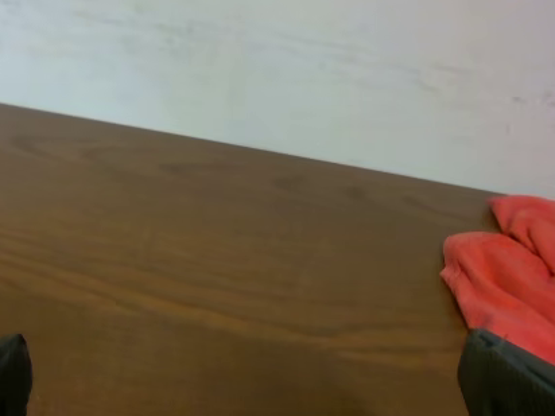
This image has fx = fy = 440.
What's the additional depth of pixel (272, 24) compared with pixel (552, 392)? 45.5 centimetres
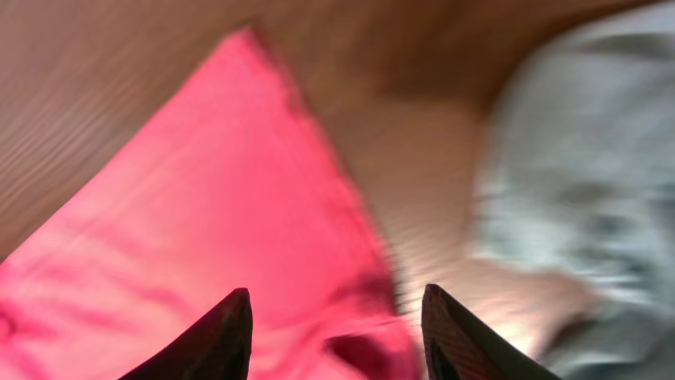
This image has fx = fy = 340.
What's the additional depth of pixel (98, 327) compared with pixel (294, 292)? 7.4 centimetres
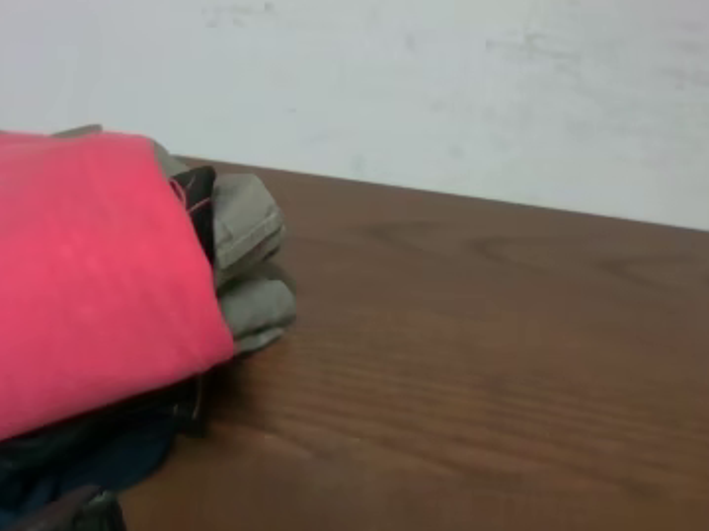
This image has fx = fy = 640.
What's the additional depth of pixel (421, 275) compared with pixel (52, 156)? 19.1 centimetres
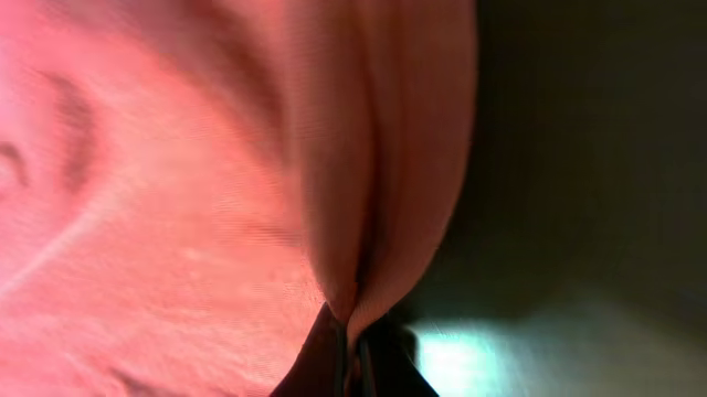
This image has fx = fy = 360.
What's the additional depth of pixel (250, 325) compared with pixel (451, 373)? 2.0 centimetres
